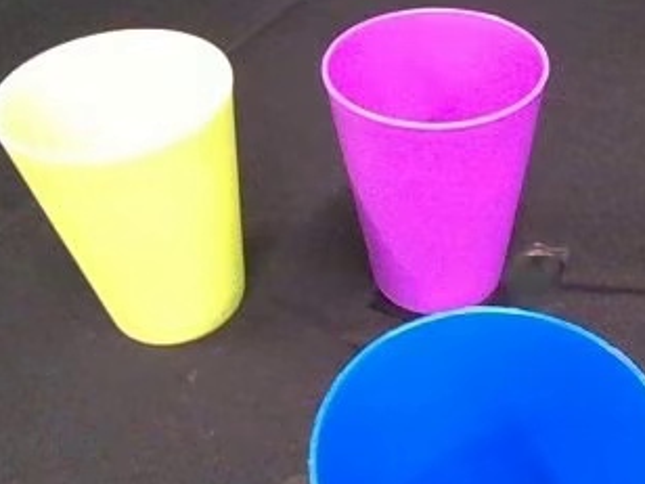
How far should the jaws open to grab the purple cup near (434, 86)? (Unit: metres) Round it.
0.05 metres.
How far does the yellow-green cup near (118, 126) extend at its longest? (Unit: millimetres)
93 millimetres.
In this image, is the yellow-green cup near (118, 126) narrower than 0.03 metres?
No.
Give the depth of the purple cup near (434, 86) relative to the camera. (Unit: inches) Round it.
11 inches.
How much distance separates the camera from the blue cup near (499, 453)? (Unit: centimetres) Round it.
18 centimetres.
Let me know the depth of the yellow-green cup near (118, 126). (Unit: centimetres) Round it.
25 centimetres.
